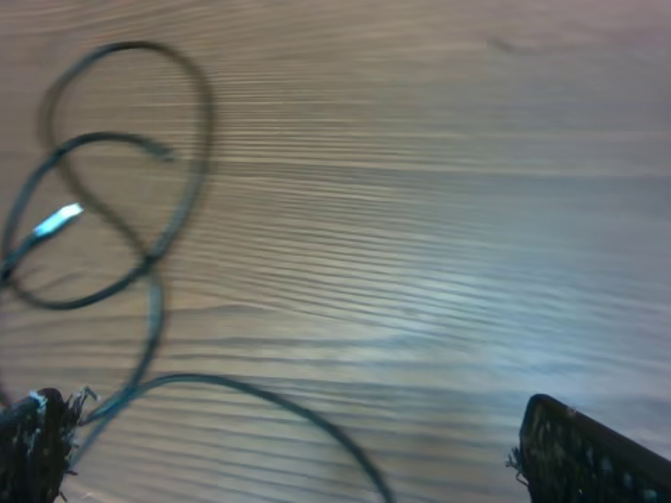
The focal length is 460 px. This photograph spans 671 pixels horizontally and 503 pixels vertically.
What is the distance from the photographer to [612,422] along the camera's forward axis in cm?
20.8

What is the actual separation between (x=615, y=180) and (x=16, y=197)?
1.309 feet

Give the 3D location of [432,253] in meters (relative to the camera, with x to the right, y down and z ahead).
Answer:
(0.052, 0.001, 0.248)

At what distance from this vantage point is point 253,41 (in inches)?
12.71

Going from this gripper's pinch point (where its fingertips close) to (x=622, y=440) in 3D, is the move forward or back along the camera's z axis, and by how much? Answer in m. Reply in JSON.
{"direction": "back", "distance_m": 0.020}

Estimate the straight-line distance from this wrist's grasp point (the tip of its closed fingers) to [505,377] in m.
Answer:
0.157

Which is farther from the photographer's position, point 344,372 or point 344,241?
point 344,241

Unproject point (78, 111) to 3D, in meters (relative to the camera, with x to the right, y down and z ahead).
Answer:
(-0.204, -0.112, 0.344)

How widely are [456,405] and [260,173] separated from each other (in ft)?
0.576

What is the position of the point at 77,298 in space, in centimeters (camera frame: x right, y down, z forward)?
(-17.2, 3.1, 29.0)

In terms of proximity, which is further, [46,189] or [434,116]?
[46,189]

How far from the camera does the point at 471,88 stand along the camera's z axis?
0.894ft

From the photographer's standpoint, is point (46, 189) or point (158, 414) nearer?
point (158, 414)

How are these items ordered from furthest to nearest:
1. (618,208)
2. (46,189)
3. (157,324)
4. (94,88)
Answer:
(94,88) → (46,189) → (157,324) → (618,208)

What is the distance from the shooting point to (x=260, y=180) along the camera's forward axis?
0.286 m

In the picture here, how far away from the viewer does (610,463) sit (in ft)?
0.233

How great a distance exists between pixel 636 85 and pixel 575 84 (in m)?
0.029

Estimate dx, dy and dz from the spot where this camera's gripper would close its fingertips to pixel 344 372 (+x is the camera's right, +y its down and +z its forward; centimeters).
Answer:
(1.1, 2.9, 14.4)

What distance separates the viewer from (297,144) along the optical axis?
0.288m

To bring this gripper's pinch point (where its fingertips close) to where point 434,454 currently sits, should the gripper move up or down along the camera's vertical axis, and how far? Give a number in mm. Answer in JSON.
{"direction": "down", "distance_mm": 62}

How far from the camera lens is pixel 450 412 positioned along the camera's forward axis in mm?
223

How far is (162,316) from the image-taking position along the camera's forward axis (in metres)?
0.272

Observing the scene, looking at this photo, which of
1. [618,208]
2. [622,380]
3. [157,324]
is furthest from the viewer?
[157,324]

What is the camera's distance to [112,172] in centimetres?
31.6

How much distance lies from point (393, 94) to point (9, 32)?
0.373m

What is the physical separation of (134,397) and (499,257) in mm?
220

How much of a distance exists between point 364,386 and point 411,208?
0.100 metres
